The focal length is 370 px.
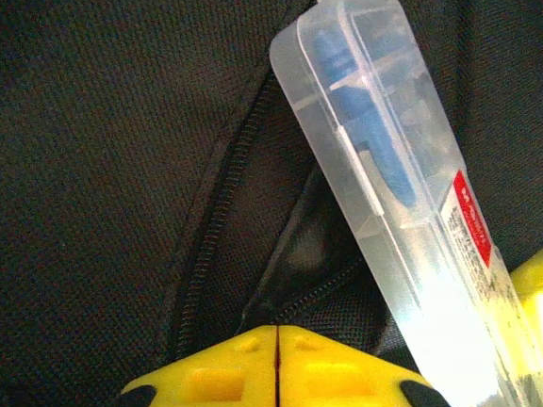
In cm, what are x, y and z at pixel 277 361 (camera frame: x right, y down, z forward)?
(0.1, 3.2, 7.5)

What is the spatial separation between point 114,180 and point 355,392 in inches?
2.85

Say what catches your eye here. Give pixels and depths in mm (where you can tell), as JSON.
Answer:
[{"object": "backpack", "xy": [84, 170]}, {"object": "zip", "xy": [210, 226], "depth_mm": 100}]

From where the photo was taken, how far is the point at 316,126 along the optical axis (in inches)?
3.33

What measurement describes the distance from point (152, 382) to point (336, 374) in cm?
3.4

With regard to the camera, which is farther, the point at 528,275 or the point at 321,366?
the point at 528,275

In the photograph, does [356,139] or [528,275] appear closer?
[356,139]

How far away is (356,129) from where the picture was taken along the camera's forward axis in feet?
0.26

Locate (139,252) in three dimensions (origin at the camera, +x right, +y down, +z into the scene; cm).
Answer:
(-3.3, 1.2, 9.3)

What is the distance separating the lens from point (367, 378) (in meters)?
0.07

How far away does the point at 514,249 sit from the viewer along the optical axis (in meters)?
0.15

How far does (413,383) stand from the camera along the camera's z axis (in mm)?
64

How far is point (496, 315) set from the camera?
90 mm

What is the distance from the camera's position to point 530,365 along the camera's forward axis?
0.10 meters

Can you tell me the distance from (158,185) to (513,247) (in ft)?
0.45

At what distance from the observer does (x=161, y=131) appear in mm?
95

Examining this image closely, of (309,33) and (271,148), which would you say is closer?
(309,33)

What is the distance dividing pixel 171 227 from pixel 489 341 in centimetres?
8.1
